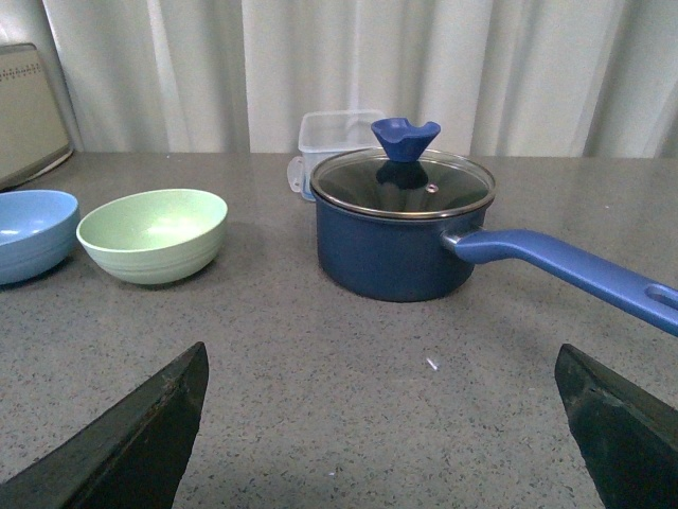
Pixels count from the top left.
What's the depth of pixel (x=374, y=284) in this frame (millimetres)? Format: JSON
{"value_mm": 370}
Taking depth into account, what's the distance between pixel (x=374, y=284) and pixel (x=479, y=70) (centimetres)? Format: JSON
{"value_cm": 49.3}
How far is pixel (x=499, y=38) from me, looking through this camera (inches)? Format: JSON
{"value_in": 26.3}
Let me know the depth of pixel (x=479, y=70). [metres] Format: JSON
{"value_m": 0.680}
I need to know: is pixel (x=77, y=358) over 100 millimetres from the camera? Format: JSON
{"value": true}
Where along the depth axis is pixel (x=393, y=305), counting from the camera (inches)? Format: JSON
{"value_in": 14.7}
